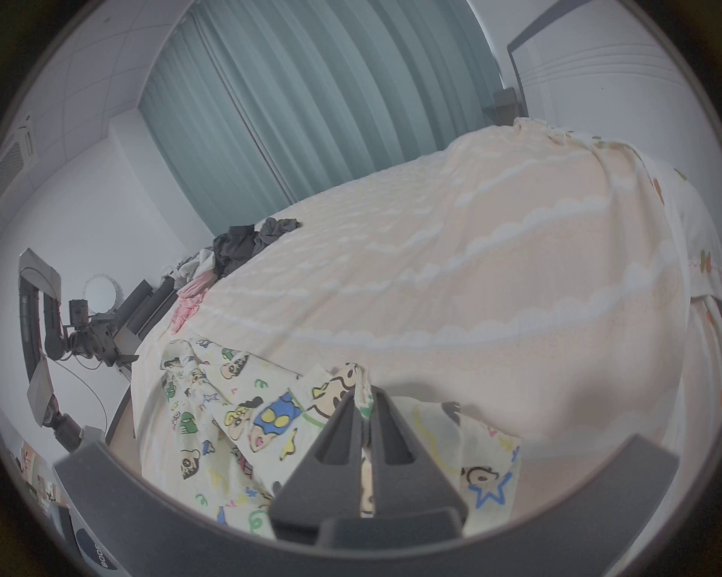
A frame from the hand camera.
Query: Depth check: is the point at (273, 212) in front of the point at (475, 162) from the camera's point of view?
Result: No
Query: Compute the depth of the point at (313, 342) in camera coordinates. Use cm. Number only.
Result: 21.3
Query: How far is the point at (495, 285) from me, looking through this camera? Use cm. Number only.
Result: 12.6
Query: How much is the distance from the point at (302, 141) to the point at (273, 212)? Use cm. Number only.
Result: 77.8
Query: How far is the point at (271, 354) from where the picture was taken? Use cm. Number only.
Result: 23.0
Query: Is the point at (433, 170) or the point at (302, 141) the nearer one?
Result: point at (433, 170)
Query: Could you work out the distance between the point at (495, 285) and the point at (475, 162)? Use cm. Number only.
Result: 21.3
